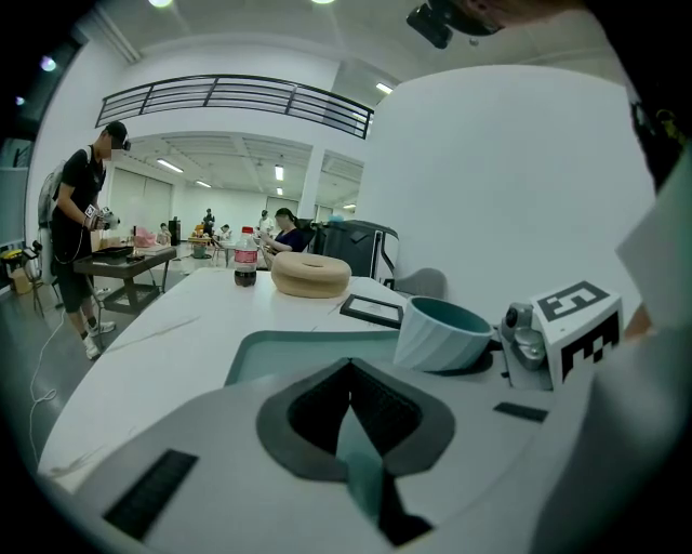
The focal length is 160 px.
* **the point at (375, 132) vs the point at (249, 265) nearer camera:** the point at (249, 265)
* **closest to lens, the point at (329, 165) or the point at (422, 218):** the point at (422, 218)
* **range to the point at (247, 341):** 21 cm
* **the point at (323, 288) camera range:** 42 cm
